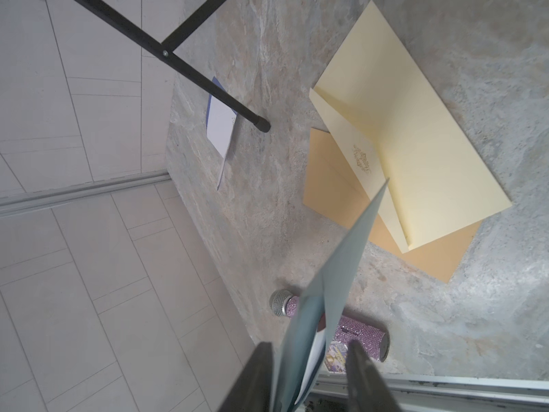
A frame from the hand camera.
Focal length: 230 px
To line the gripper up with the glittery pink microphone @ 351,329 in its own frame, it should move 2.5 in right and 8.1 in down.
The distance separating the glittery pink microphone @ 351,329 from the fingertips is 11.0 in.
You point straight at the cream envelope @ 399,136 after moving 3.7 in right and 2.0 in up.
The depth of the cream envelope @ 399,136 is 9.6 in.
